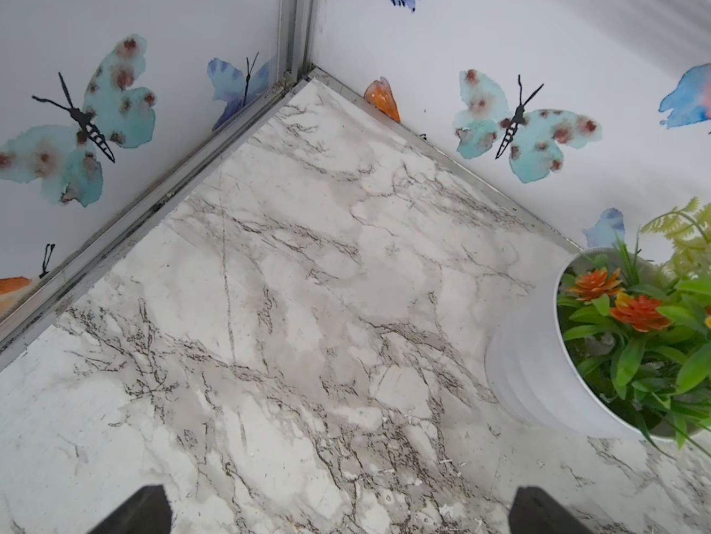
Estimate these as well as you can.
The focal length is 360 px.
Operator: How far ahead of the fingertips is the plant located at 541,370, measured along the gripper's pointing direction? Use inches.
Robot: 5.6 in
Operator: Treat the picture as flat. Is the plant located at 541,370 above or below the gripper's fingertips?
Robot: above
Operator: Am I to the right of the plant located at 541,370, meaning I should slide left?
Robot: no
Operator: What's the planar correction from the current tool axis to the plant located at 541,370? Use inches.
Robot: 5.7 in right; 2.7 in down
